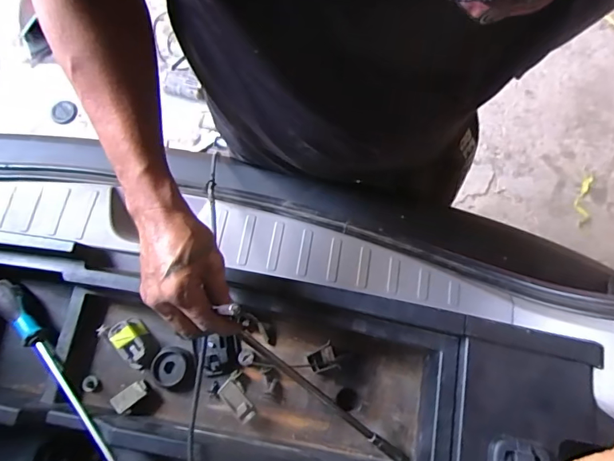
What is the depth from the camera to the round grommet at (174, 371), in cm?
55.1
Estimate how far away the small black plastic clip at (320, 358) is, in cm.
55.1
